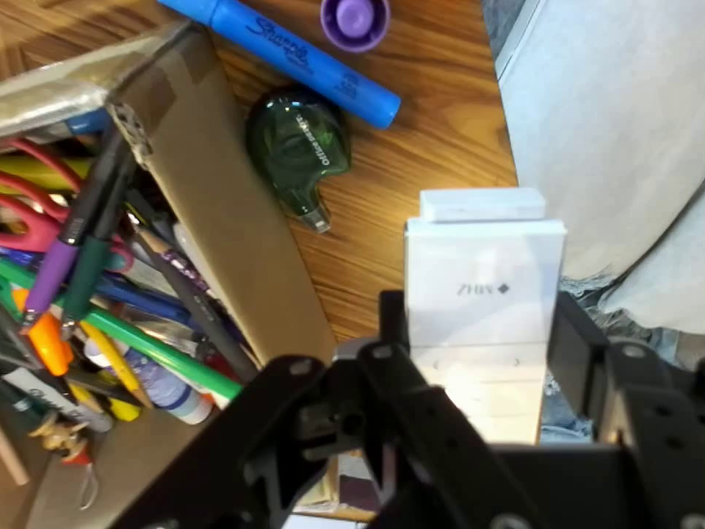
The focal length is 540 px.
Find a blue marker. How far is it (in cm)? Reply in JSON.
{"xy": [228, 23], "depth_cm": 23.1}
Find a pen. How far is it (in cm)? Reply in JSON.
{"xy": [114, 151], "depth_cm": 21.6}
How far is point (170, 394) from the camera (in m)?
0.32
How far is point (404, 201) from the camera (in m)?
0.30
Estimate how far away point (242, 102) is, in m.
0.27
